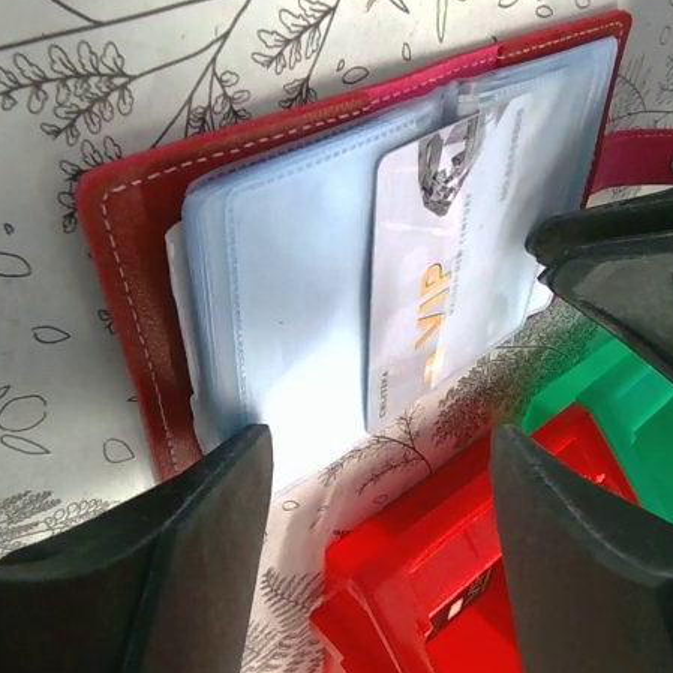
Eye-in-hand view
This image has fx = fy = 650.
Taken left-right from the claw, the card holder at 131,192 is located 4 centimeters to the left.
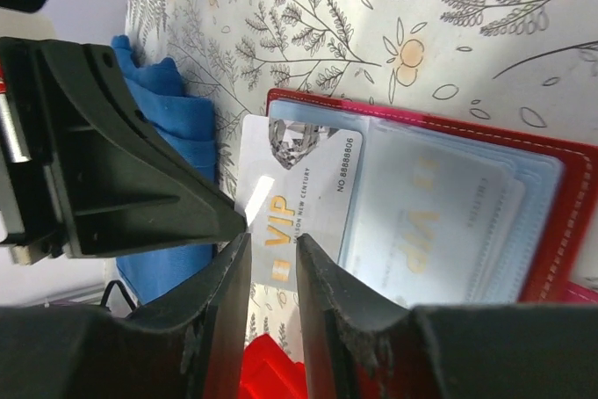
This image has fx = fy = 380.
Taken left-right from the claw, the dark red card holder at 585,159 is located 9 centimeters to the right.
